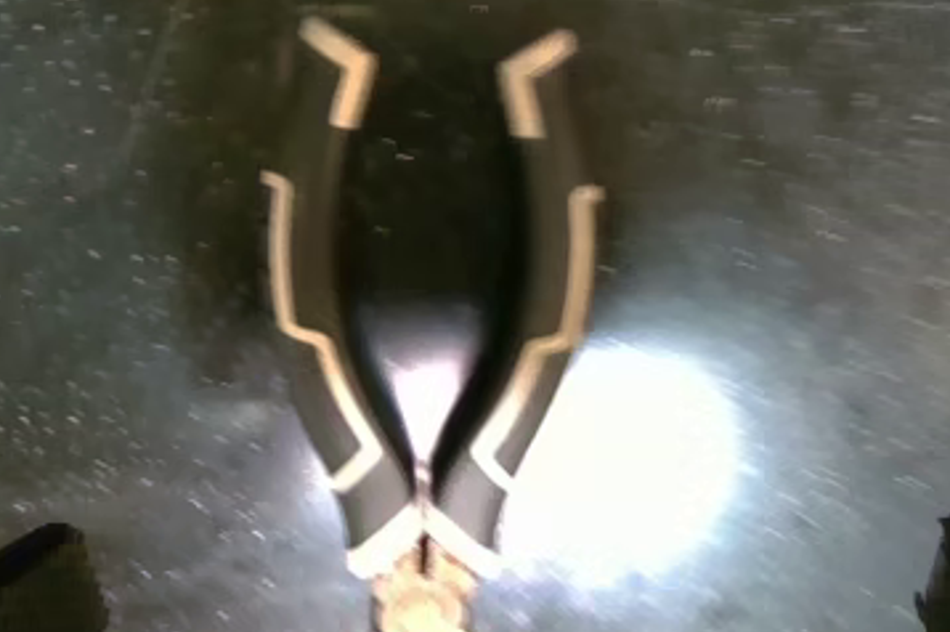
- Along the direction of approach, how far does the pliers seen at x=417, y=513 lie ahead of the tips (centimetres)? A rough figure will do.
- 4 centimetres.
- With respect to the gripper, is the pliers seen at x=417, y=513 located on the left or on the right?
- Left.
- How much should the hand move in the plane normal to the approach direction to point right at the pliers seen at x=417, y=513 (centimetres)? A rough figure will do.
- Left 2 centimetres, then down 3 centimetres.
